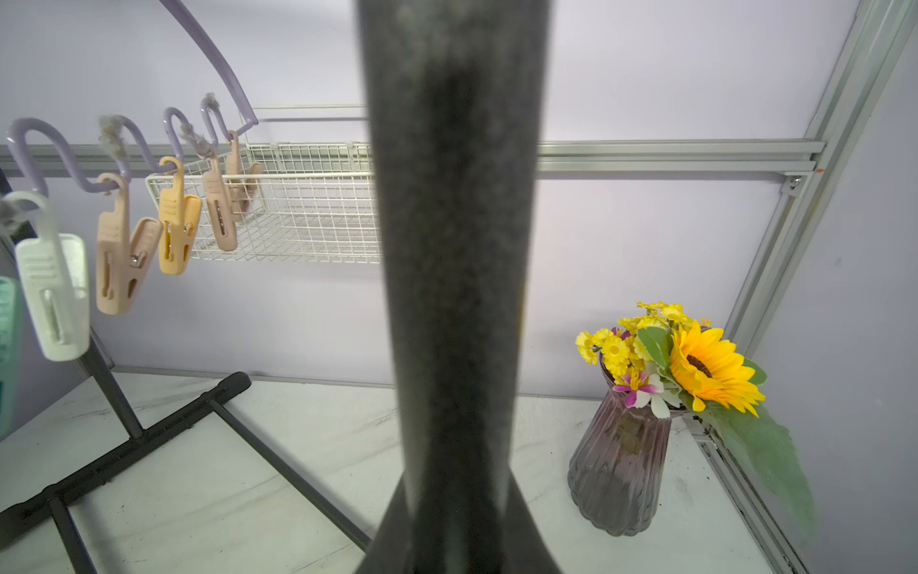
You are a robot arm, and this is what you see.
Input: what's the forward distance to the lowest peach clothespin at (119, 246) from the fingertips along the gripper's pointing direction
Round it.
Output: 20 cm.
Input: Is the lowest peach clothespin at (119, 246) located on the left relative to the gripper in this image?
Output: Yes.
